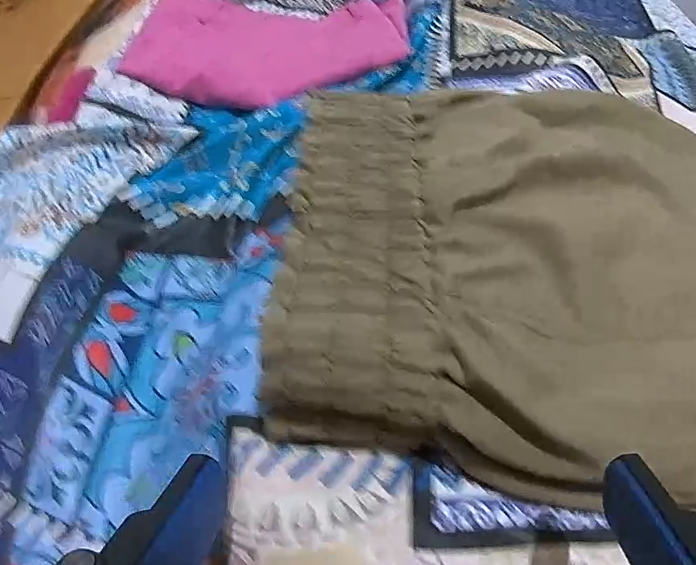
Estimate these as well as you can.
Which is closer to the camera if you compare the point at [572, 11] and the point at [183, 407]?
the point at [183, 407]
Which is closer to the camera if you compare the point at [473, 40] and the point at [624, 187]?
the point at [624, 187]
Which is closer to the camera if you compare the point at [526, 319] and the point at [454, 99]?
the point at [526, 319]
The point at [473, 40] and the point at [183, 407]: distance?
35.2 centimetres
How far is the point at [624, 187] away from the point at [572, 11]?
45.8 centimetres
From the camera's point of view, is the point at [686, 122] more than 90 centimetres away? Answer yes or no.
no
